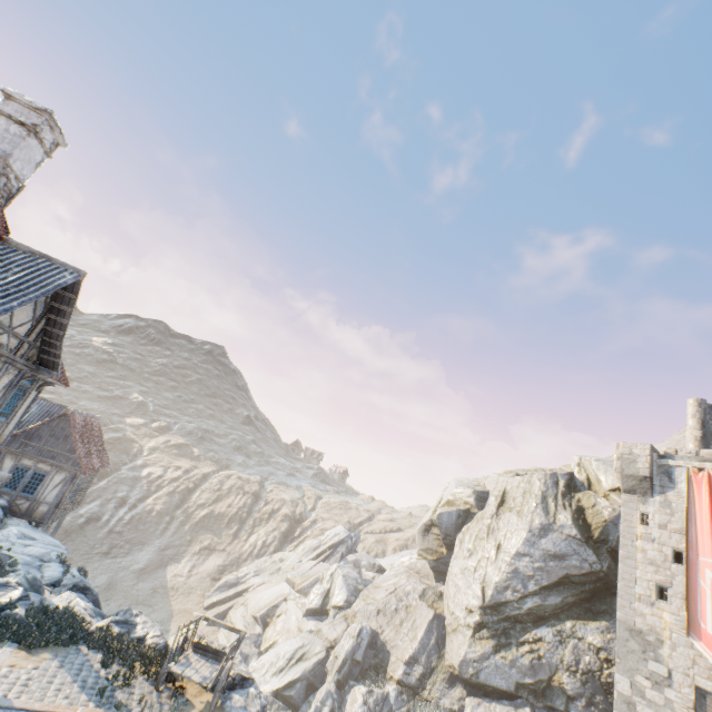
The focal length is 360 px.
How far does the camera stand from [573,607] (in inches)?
846

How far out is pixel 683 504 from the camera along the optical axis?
61.3ft

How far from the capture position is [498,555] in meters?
24.7

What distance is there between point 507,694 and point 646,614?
9.87 metres

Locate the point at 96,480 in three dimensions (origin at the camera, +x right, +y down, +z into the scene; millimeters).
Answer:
(-34181, 16322, 46844)

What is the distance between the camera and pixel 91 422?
25.1 meters

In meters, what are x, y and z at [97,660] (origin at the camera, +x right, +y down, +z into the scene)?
(-7.65, 9.00, 10.53)

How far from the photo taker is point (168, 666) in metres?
9.71

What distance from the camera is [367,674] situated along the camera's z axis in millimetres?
25047

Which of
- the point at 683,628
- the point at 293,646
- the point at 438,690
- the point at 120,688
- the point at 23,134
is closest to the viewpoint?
the point at 120,688

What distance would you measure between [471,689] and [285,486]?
5097 centimetres

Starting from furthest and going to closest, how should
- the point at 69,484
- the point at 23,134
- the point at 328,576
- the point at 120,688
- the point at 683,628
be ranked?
1. the point at 328,576
2. the point at 69,484
3. the point at 683,628
4. the point at 23,134
5. the point at 120,688

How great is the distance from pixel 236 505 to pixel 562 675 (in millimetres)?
45680

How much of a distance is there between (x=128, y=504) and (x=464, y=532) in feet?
135

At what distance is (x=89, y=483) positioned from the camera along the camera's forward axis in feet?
82.4

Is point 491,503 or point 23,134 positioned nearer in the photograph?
point 23,134

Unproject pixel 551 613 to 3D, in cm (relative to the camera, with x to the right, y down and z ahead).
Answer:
(1188, 1567, 2166)

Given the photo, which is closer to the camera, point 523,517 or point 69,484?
point 69,484

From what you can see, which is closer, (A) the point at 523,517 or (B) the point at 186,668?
(B) the point at 186,668

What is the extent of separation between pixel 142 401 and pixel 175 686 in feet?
256

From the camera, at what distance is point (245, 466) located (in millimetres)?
73062

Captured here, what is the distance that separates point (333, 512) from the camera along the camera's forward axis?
63031 mm

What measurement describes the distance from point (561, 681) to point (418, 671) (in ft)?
29.4
